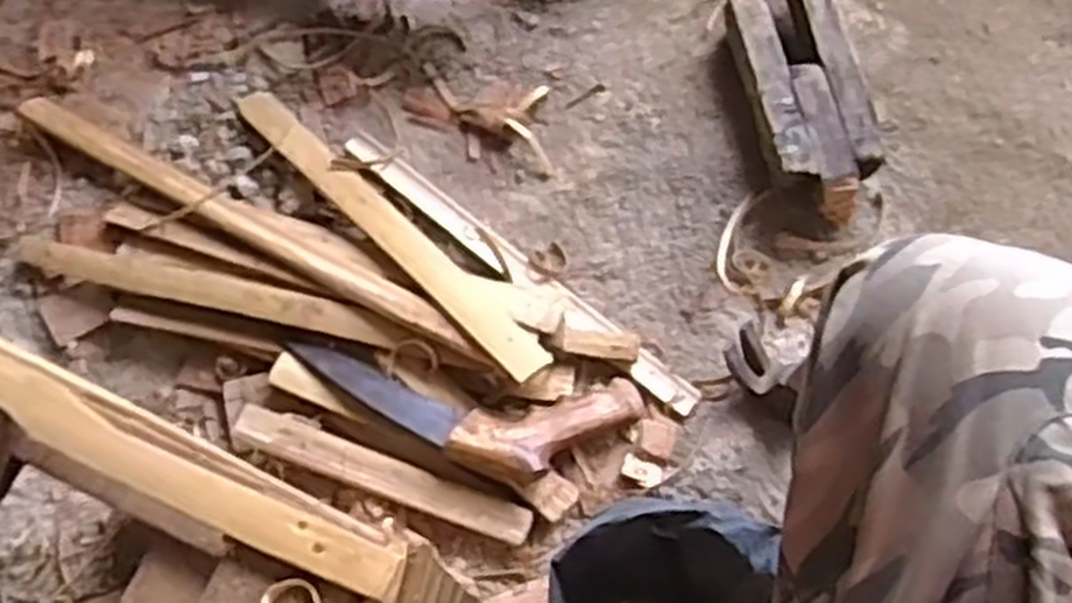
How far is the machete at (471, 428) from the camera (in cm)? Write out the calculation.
Edge pixels: (295, 358), (642, 398)
Real span ≈ 27.9 cm
Apparent span = √((642 − 295)² + (398 − 358)²) = 349 px
Focal length ≈ 1000 px
Distance = focal length × real span / apparent span = 1000 × 27.9 / 349 = 79.9 cm
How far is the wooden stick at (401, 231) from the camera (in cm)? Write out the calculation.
Edge pixels: (255, 94), (540, 371)
Real span ≈ 33.7 cm
Apparent span = √((540 − 255)² + (371 − 94)²) = 397 px
Distance = focal length × real span / apparent span = 1000 × 33.7 / 397 = 84.9 cm
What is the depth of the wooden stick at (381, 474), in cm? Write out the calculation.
Edge pixels: (236, 418), (530, 529)
Real span ≈ 25.0 cm
Apparent span = √((530 − 236)² + (529 − 418)²) = 314 px
Distance = focal length × real span / apparent span = 1000 × 25.0 / 314 = 79.6 cm
